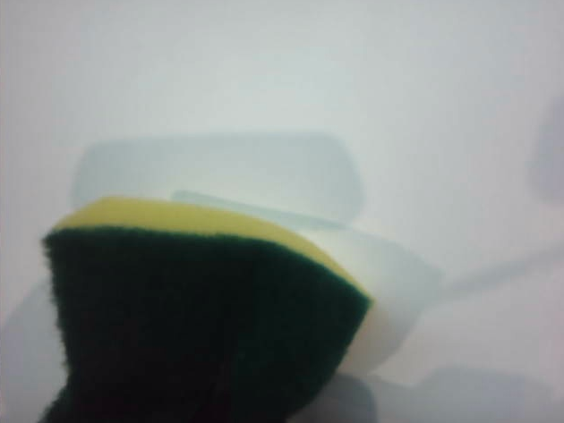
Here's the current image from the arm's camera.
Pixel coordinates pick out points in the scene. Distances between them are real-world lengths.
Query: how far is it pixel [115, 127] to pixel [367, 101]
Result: 7.5 centimetres
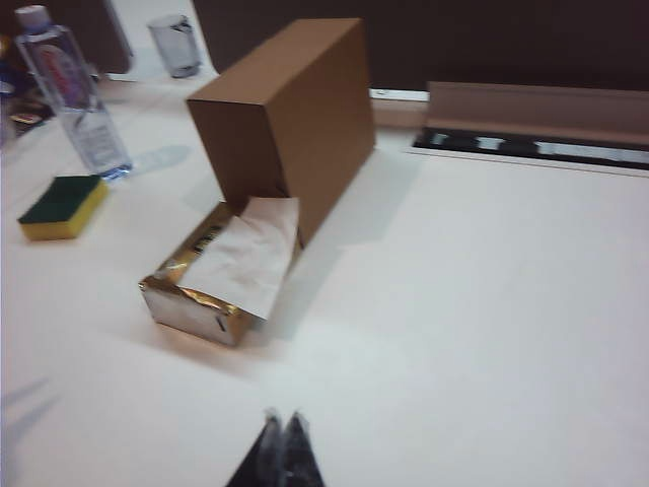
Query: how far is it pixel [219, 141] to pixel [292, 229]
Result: 11.5 centimetres
